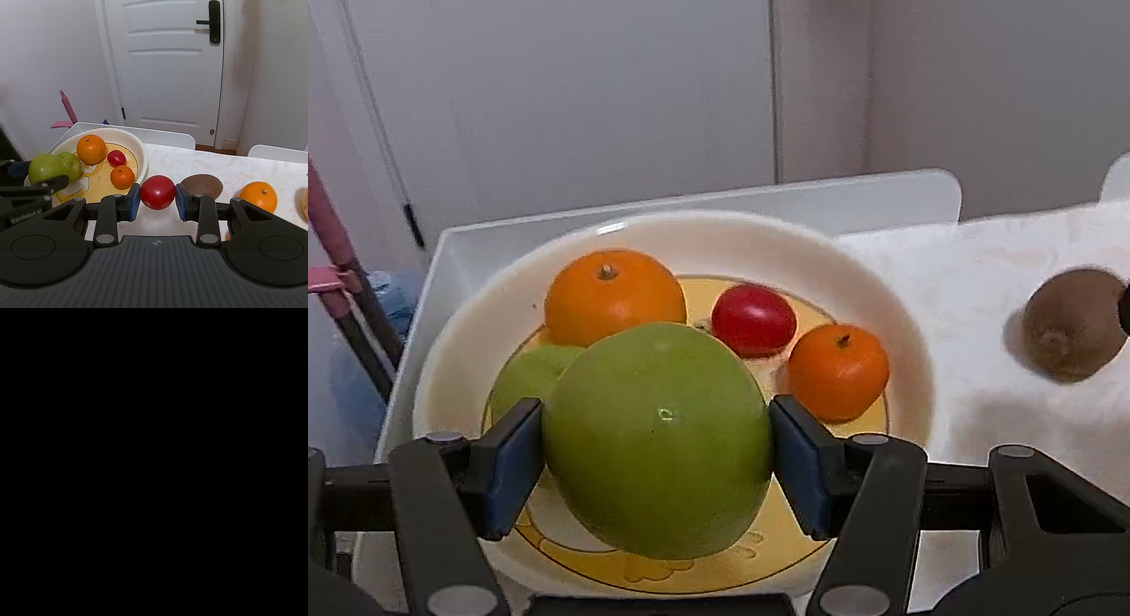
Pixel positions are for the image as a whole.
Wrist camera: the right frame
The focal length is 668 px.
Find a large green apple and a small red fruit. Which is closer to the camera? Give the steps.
Large green apple: at (658, 435), depth ≈ 12.2 cm
Small red fruit: at (752, 319), depth ≈ 27.3 cm
Compare the depths: 12.2 < 27.3
Closer to the camera: large green apple
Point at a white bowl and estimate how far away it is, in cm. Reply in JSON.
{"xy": [891, 309], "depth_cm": 26.4}
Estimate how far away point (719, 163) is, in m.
1.324
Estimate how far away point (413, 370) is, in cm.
25.3
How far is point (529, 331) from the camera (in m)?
0.298
